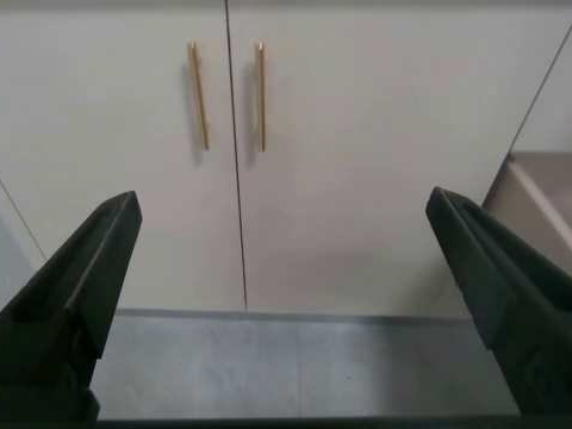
Q1. Can you tell me which is farther away, the point at x=344, y=45 or the double cabinet doors at x=354, y=178?
A1. the double cabinet doors at x=354, y=178

Q2. Is the point at x=69, y=97 more remote from the camera than the point at x=427, y=287? Return a boolean.
A2. false

Q3. Find the real distance, not the image one, between the double cabinet doors at x=354, y=178 and the point at x=427, y=287. (Unit: millimeters) A rough figure will do.
A3. about 322 mm

Q4. closer one? the point at x=331, y=384 / the point at x=205, y=154
A4. the point at x=205, y=154

